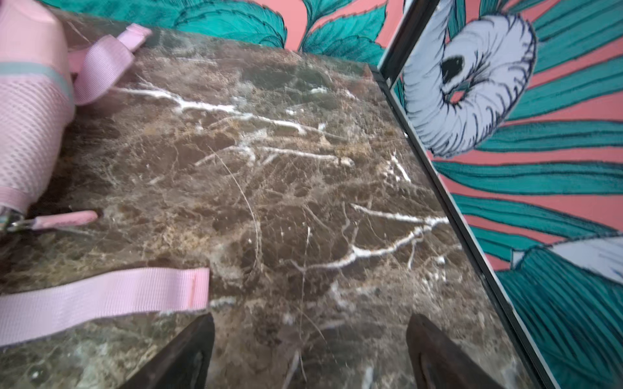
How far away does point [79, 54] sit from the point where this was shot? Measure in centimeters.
About 23.8 cm from the camera.
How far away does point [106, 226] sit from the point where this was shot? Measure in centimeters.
About 16.1 cm from the camera.
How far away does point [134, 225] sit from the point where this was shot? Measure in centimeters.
About 16.5 cm from the camera.
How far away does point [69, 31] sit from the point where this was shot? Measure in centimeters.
About 25.3 cm from the camera.
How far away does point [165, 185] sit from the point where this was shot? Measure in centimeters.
About 18.7 cm from the camera.
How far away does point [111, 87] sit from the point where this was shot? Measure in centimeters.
About 22.6 cm from the camera.
